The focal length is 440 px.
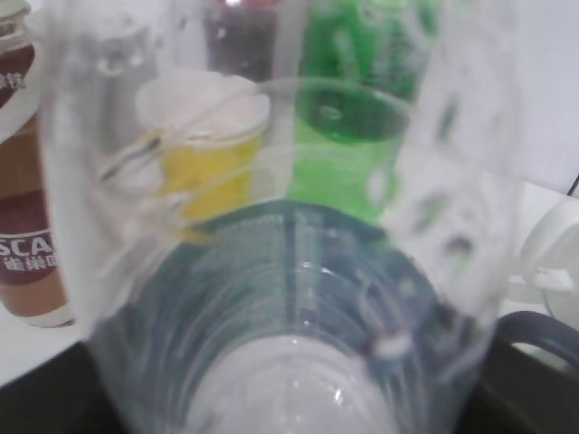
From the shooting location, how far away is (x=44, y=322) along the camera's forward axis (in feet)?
0.649

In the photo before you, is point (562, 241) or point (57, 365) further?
point (562, 241)

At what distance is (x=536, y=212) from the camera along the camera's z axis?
0.303 m

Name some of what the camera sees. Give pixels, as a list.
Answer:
- clear bottle [290,271]

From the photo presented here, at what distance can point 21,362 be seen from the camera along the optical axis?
19.0 centimetres

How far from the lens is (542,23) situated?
0.930 ft

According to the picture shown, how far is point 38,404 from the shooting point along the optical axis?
0.062 metres

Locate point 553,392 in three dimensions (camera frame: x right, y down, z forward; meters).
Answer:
(0.037, 0.027, 0.063)

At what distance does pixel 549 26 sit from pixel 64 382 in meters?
0.323

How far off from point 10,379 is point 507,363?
0.192 m

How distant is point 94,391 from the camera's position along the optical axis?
0.065 meters

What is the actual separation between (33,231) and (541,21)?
0.307m

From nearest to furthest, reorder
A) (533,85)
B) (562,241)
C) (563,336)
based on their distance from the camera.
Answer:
(563,336) → (562,241) → (533,85)

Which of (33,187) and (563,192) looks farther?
(563,192)

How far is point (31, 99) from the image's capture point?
0.152 meters

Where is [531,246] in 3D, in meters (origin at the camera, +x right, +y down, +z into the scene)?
(0.122, 0.023, 0.227)

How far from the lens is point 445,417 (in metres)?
0.070
